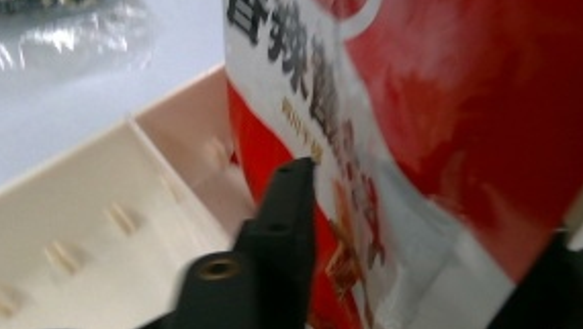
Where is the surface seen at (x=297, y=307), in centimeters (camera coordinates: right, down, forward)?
(0.1, 2.3, 7.3)

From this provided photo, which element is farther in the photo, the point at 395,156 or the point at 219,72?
the point at 219,72

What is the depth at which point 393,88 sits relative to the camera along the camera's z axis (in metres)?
0.060

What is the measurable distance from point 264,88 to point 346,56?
5.5 cm

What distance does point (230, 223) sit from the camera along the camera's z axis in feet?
0.661

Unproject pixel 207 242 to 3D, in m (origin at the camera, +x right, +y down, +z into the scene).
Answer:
(-0.035, 0.033, 0.198)

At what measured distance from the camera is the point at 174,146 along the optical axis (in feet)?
0.643

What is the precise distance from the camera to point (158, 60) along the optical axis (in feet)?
0.877

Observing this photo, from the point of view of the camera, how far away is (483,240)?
0.045 metres

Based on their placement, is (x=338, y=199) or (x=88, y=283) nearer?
(x=338, y=199)

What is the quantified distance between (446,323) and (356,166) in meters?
0.030

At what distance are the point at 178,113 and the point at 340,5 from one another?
125 millimetres

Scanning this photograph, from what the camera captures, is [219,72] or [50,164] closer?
[50,164]

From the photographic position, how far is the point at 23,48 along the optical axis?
0.278 meters

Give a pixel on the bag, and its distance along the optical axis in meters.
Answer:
(487, 70), 0.042 meters

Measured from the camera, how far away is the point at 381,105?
65 mm

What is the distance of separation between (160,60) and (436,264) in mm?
238

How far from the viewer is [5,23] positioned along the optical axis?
272 millimetres
